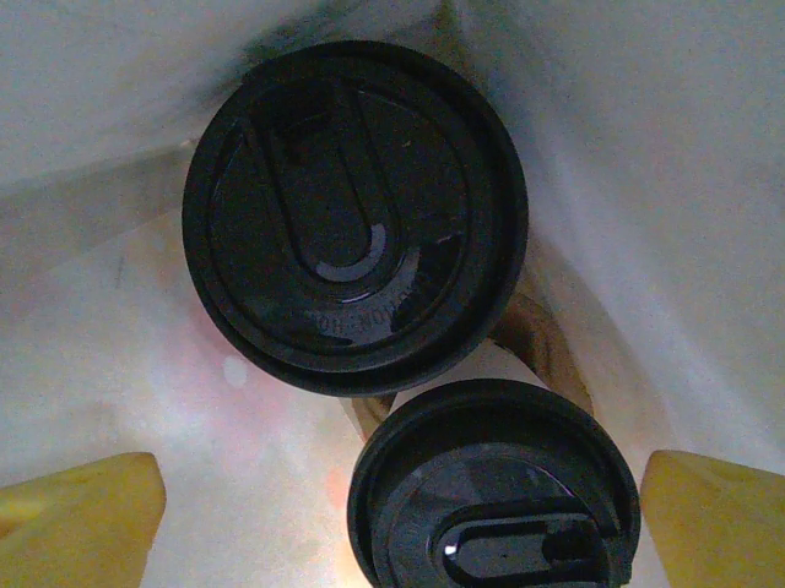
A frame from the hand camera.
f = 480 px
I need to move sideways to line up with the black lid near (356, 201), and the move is 1.0cm to the left.
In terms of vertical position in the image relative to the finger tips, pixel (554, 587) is further down.
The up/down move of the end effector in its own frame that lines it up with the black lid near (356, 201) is 4.5cm up.
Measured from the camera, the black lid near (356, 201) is 10.5cm away.
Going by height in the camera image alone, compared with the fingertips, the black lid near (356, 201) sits higher.
